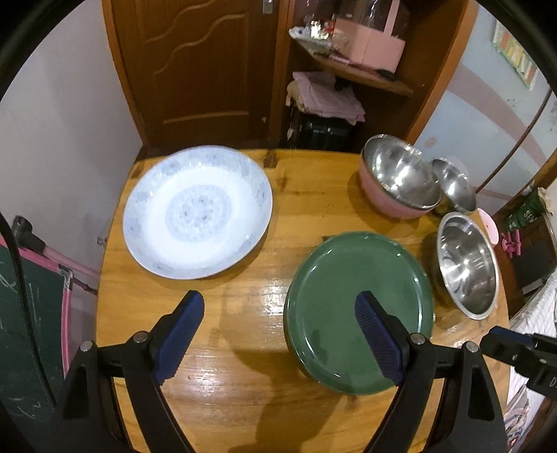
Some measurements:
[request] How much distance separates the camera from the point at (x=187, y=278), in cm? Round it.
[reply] 18cm
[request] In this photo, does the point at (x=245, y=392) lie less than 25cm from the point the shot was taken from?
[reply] Yes
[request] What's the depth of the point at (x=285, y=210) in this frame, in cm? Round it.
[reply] 25cm
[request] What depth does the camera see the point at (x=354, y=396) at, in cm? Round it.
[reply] 16cm
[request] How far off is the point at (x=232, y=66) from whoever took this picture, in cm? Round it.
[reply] 81cm
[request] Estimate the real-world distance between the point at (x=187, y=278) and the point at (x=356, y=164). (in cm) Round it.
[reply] 28cm
